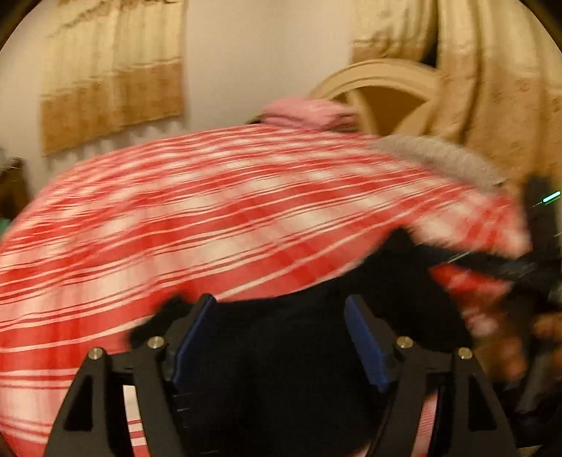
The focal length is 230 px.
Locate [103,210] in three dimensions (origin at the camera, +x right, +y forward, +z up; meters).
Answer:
(-0.402, 0.395, 0.047)

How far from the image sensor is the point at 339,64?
132.7cm

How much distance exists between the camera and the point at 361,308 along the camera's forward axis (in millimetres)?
90

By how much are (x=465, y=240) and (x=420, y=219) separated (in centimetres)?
9.9

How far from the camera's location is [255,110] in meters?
2.131

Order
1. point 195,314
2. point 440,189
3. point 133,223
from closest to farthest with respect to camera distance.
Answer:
point 195,314 → point 133,223 → point 440,189

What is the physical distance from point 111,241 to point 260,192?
0.305 metres

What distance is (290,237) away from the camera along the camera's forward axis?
13.16 inches

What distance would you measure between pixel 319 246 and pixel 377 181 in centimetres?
35.3

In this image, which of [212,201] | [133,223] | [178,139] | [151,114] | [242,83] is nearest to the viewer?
[133,223]

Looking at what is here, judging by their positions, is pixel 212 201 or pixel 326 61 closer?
pixel 212 201

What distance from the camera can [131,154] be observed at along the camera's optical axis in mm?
826

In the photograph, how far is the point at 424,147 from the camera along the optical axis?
758mm

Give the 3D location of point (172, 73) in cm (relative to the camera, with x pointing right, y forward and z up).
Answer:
(-95.9, 149.0, 139.9)

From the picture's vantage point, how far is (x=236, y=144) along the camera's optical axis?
85.5cm

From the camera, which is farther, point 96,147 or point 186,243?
point 96,147

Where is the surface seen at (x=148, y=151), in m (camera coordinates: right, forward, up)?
(-0.592, 0.845, 0.354)

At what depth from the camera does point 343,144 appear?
925mm

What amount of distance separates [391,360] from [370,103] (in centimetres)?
152.4

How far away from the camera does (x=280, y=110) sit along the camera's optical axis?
131.8 cm

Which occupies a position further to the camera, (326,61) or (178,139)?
(326,61)

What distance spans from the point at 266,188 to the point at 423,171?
24.36 inches

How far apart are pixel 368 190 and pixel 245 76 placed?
2071 mm
